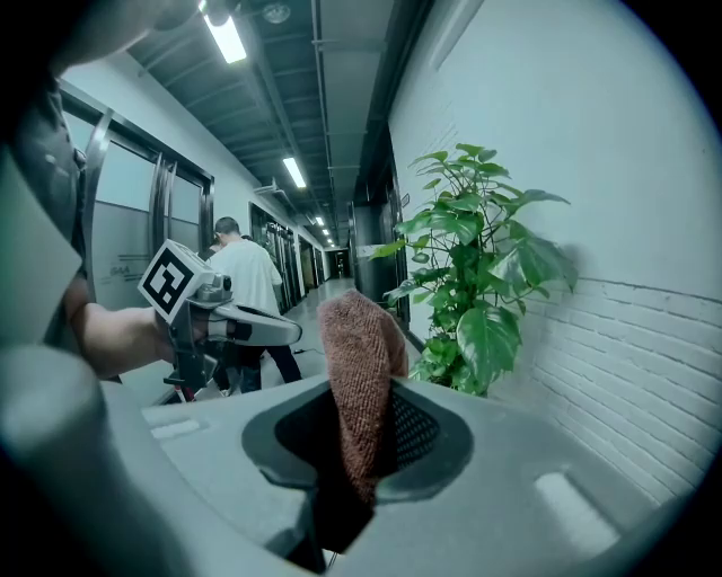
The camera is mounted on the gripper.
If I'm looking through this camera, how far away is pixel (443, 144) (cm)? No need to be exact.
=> 100 cm
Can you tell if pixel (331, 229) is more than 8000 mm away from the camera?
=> No
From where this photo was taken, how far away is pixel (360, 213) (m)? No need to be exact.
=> 3.59 m
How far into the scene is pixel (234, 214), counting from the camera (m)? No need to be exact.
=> 2.19 m
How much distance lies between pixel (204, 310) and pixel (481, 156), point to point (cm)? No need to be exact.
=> 93 cm
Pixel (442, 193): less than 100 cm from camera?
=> Yes
